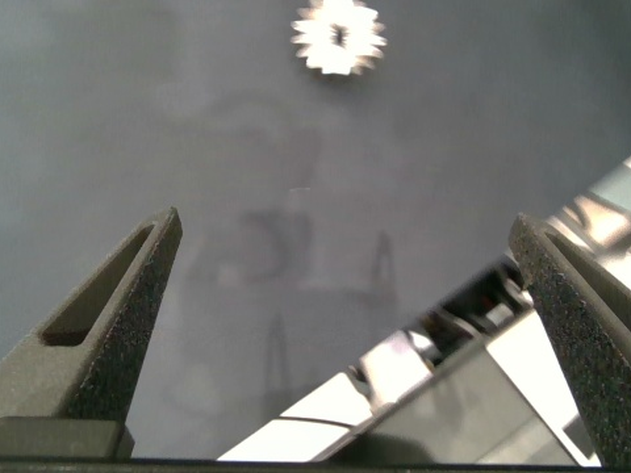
Operator: distance from camera to the shiny metal structure near x=442, y=393 (mm)?
Robot: 288 mm
Operator: What's the distance to point x=51, y=36 from the camera position (mm)?
Robot: 234 mm
Operator: How far apart are the shiny metal structure near x=442, y=393 and point x=611, y=375 in real space, point to point (mm)?
Robot: 223 mm
Operator: Is the camera more than 100 mm away from point x=373, y=41?
Robot: Yes
Operator: How far does point x=224, y=355 lie from the point of view of this shot (mm)?
Robot: 263 mm
Operator: Depth of point x=364, y=354 from the viewer (mm)?
Robot: 278 mm
Operator: In this picture, how far from the camera is point x=611, y=375 (mm)?
Robot: 82 mm
